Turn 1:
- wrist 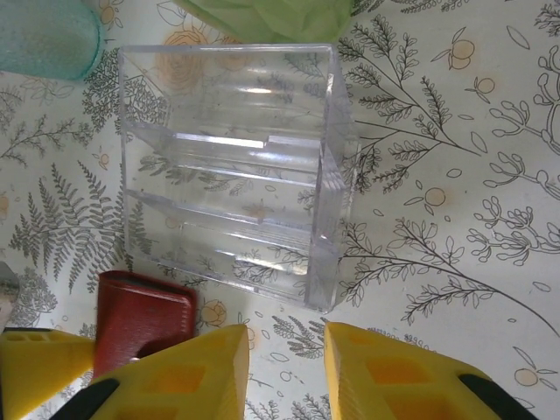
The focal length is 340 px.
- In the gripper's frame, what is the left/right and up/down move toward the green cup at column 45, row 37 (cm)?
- Left by 14.4 centimeters, then up by 8.0 centimeters.
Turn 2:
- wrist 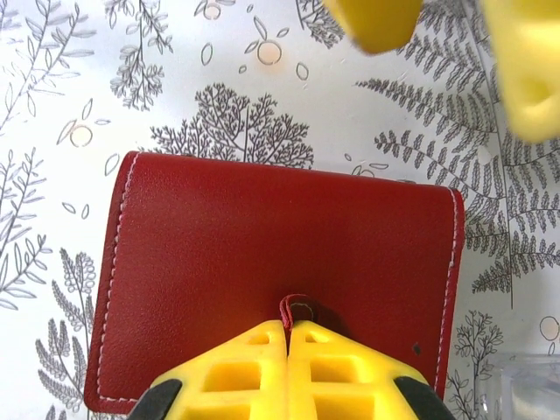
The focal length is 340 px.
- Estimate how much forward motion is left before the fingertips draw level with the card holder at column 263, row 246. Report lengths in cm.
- Roughly 1.5 centimeters.
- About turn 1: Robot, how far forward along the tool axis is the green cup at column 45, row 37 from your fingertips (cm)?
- Roughly 16.2 centimeters.
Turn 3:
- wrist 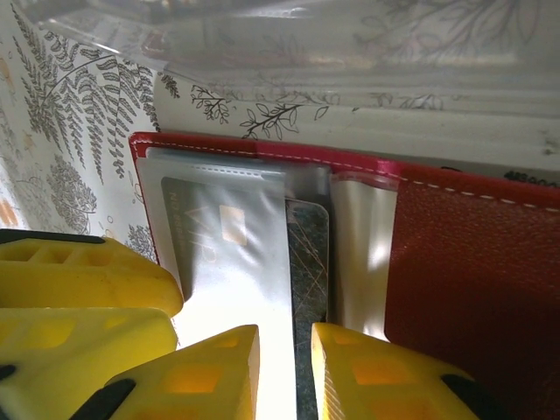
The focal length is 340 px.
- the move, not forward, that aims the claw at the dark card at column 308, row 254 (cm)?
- Right by 0.6 centimeters, then up by 2.4 centimeters.
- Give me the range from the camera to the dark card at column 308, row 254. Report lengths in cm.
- Roughly 8.8 centimeters.
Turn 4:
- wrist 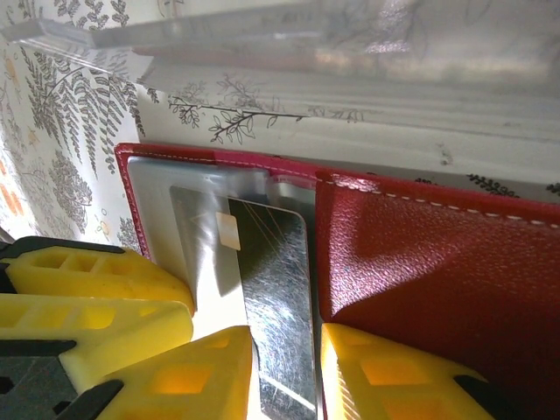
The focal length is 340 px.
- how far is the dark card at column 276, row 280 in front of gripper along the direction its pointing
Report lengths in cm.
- Roughly 1.2 centimeters.
